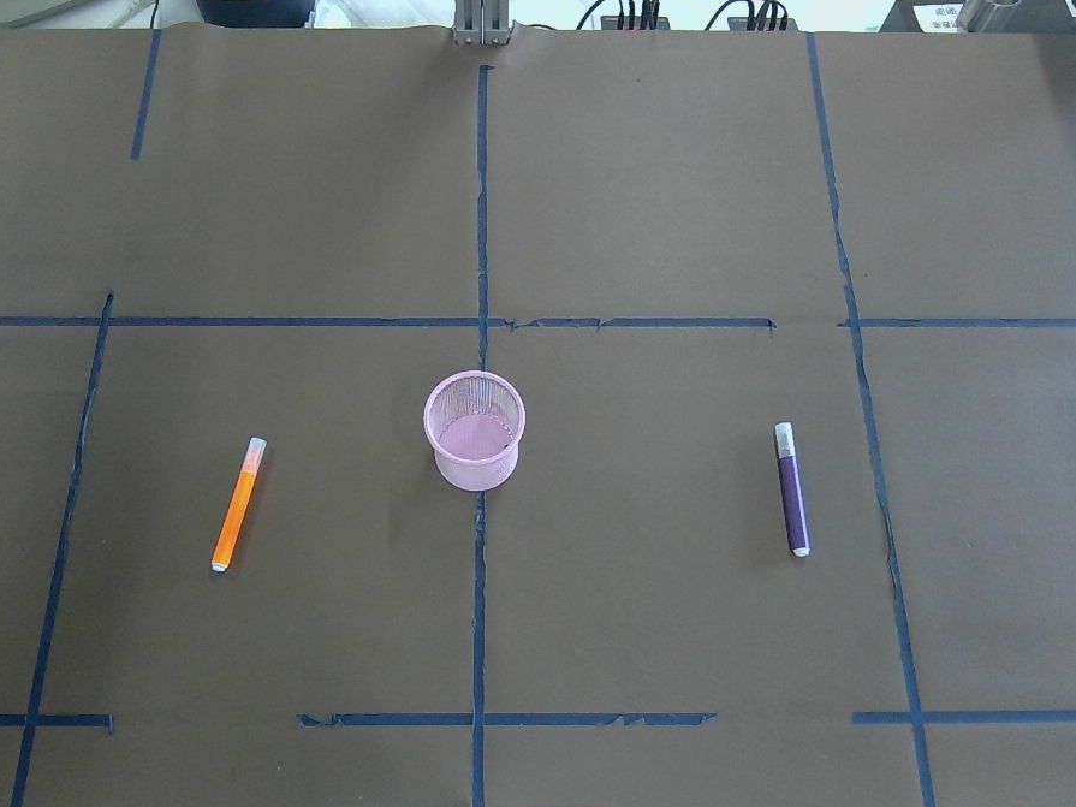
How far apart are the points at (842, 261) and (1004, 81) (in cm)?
34.6
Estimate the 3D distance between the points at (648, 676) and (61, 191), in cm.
82.1
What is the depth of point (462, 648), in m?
0.780
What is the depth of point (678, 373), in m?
0.882
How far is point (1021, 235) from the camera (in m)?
0.941
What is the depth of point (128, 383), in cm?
86.7
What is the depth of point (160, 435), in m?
0.852
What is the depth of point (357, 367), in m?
0.883
